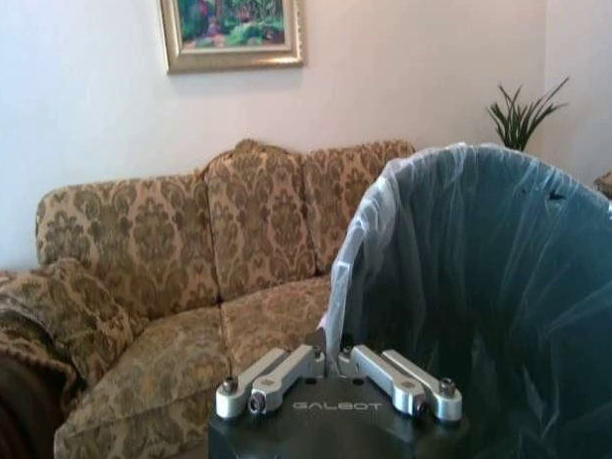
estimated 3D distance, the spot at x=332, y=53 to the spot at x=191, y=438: 5.9 feet
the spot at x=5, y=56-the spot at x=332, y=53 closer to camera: the spot at x=5, y=56
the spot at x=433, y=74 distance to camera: 7.6 feet
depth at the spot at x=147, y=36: 5.7 feet
